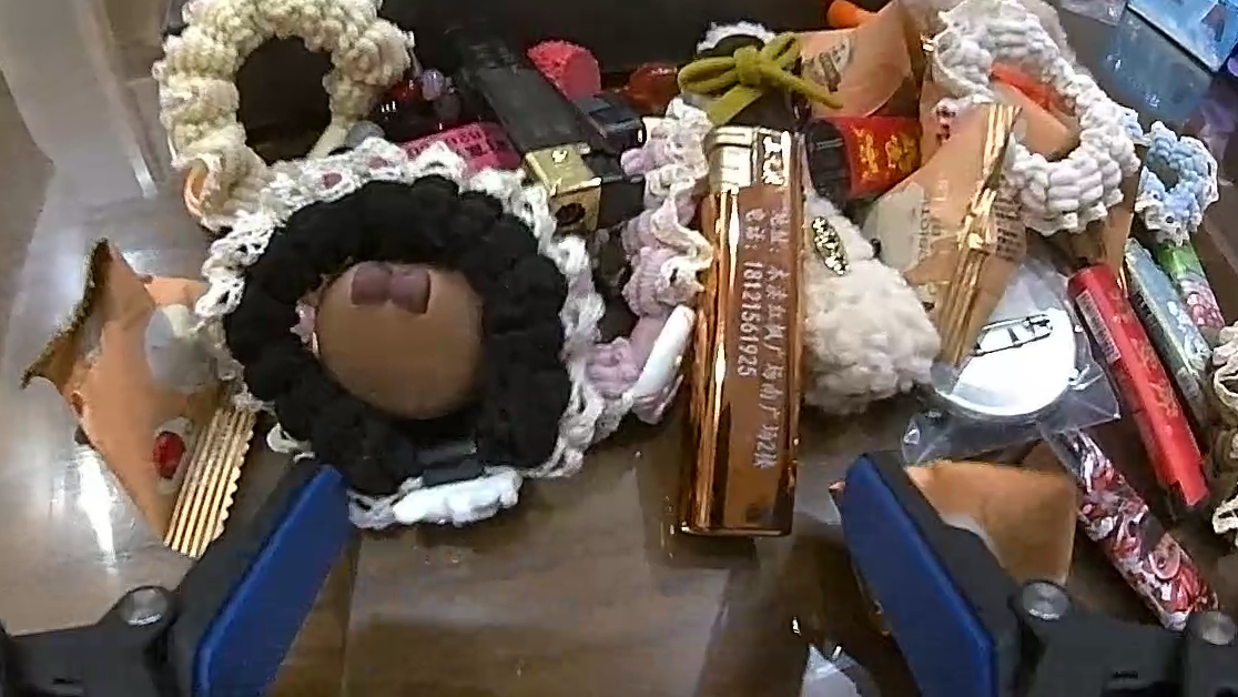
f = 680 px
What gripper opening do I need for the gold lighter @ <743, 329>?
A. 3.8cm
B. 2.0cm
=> B
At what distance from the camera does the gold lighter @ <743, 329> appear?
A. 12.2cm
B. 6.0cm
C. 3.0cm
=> A
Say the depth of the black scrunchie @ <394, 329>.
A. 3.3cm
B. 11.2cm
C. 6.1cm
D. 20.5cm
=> B
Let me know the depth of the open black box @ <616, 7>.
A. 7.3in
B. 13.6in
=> A
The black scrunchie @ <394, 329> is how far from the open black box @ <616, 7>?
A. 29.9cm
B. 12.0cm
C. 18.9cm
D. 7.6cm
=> B
